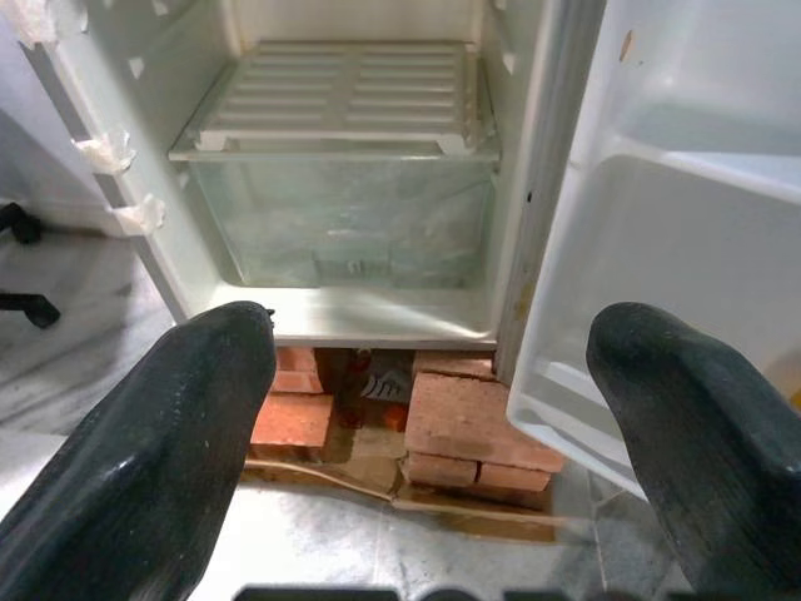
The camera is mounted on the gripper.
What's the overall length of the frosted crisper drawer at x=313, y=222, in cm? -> Around 33.7 centimetres
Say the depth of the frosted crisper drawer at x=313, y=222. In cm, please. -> Around 64.8 centimetres
